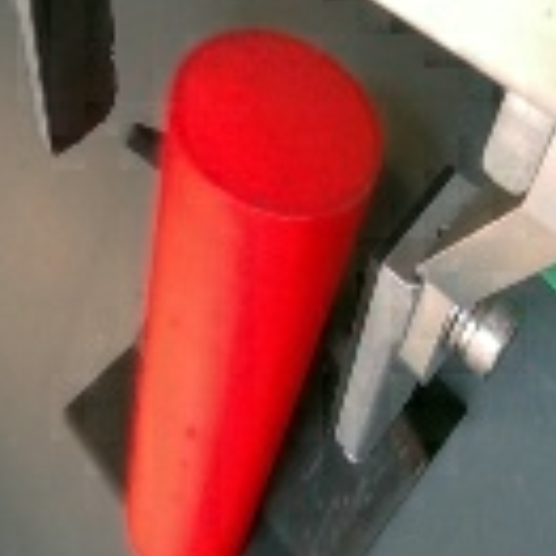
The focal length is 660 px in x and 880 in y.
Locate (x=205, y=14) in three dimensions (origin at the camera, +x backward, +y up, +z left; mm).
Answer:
(-288, 83, 31)

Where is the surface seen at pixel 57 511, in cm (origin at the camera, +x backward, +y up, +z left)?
(-32.1, -8.9, 11.2)

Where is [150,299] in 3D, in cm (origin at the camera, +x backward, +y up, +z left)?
(-17.9, -0.4, 3.5)

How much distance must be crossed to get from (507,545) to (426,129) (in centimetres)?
11.6

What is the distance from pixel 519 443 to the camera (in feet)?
0.798

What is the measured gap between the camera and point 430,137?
0.837 feet

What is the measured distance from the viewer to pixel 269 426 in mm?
189

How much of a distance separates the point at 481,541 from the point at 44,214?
225mm

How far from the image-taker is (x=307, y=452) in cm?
26.4

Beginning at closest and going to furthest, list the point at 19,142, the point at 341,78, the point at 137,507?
the point at 341,78, the point at 137,507, the point at 19,142

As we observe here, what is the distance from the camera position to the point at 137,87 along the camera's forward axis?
30.1 centimetres

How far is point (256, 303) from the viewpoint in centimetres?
15.3

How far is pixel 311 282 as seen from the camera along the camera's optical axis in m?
0.153

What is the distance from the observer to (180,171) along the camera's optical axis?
0.145 metres

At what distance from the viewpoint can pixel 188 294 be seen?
0.159m

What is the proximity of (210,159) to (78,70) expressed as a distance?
0.132 ft

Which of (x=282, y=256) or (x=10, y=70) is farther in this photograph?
(x=10, y=70)

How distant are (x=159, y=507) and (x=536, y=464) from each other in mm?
131

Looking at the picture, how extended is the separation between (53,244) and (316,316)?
196mm

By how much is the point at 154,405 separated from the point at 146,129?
0.228 feet

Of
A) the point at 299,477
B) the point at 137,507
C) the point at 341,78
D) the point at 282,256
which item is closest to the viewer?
the point at 282,256

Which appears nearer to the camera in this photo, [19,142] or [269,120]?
[269,120]

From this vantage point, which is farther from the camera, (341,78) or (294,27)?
(294,27)
